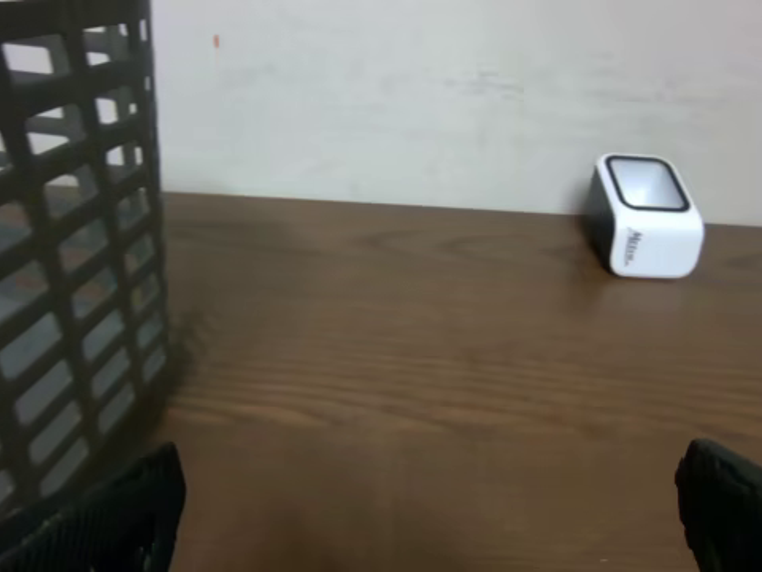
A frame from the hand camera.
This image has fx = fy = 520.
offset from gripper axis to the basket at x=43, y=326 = left: 15 centimetres, down: 3 centimetres
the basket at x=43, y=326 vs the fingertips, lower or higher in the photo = higher
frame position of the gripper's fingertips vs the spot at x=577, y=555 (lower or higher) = higher
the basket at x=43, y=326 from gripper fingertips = 19 centimetres
